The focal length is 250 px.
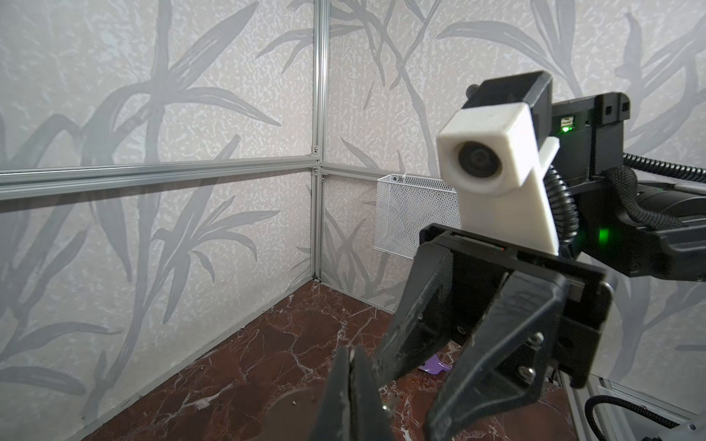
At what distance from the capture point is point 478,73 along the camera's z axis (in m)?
0.563

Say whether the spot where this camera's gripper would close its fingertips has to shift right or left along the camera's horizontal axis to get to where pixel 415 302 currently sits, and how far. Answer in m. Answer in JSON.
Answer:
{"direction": "right", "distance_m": 0.034}

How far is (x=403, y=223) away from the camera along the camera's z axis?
2.060 feet

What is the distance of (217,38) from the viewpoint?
0.498 metres

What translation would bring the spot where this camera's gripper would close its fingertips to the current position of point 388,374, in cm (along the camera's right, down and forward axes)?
(1.9, 2.0, 2.7)

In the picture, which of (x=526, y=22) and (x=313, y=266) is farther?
(x=313, y=266)

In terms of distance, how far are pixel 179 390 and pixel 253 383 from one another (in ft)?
0.444

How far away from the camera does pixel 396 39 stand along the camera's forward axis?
634 mm

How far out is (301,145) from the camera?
760 mm

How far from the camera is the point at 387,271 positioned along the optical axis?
2.605 ft

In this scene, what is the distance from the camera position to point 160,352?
1.697 feet

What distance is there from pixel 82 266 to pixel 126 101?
0.256 metres

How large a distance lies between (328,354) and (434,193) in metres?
0.429

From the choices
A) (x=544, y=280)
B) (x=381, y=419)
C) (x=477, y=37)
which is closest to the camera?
(x=381, y=419)

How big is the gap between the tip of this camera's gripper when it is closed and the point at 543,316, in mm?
86

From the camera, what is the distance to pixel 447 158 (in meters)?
0.114

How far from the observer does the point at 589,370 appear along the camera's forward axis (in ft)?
0.391

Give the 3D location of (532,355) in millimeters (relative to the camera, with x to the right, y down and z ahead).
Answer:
(88, 62, 120)

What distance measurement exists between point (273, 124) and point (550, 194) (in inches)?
25.64

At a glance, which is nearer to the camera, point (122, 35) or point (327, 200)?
point (122, 35)

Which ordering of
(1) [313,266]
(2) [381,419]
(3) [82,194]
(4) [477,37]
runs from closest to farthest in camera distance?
(2) [381,419]
(3) [82,194]
(4) [477,37]
(1) [313,266]

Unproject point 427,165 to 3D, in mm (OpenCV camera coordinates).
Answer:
(203, -134, 664)

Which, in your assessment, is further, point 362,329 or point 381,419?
point 362,329

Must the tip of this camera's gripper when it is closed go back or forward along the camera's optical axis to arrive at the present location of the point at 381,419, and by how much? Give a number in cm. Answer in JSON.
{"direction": "back", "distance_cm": 3.2}

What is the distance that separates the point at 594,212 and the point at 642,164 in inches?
1.87

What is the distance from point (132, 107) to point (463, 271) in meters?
0.541

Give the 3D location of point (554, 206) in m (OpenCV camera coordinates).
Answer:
(0.107, -0.006, 0.131)
